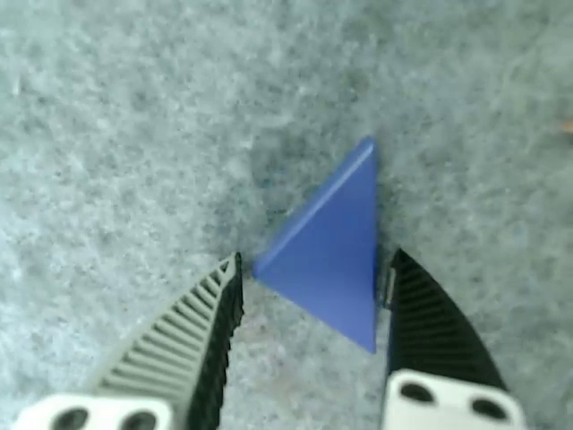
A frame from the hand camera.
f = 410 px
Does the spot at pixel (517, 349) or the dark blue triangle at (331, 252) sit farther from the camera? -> the spot at pixel (517, 349)
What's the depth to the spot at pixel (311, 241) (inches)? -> 4.3 in
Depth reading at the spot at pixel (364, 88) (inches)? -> 4.0 in
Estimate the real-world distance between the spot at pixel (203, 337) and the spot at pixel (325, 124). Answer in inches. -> 2.4 in
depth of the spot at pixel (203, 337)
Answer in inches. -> 3.6 in
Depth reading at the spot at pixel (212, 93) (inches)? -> 4.1 in
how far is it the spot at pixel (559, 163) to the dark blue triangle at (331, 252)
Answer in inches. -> 2.6 in
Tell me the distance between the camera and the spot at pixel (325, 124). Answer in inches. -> 4.2 in
